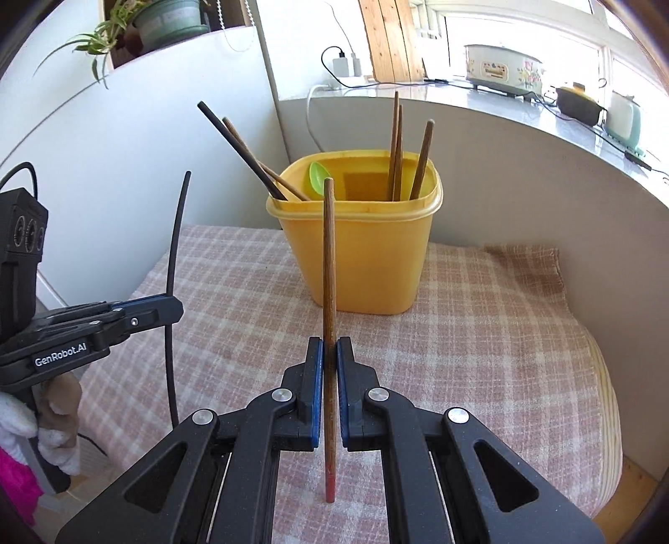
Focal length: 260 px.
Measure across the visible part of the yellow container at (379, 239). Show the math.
Physical span ≈ 16.6 cm
Edge pixels: (344, 310), (359, 150)
Span in pixels = √((359 − 344)² + (310 − 150)²) = 161 px
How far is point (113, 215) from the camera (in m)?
0.312
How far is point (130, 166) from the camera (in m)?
0.304
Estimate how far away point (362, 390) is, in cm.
8.1
